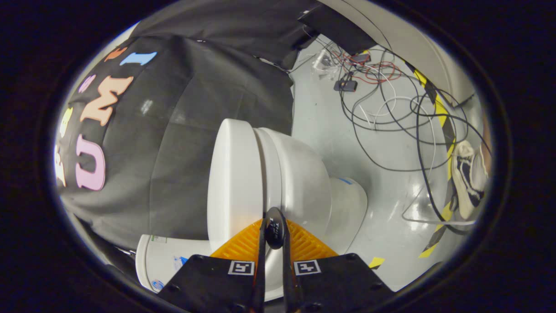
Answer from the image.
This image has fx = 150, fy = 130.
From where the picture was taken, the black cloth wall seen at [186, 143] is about 60.6 cm away.
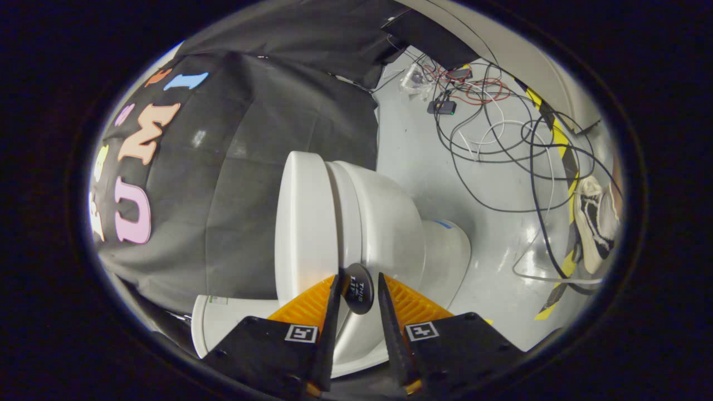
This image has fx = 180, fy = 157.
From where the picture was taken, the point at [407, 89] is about 59.9 cm away.
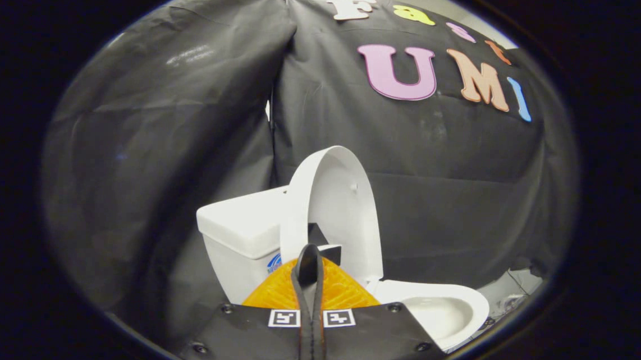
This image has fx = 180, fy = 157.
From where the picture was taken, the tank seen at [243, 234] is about 15.6 cm away.
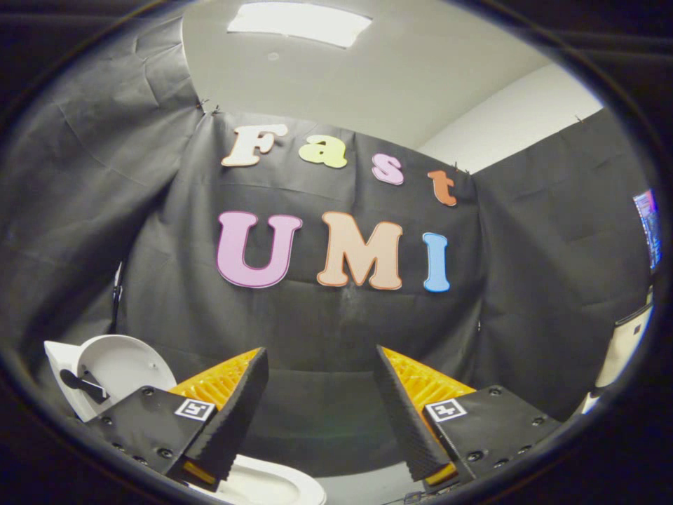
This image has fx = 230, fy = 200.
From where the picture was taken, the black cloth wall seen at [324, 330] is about 72.7 cm away.
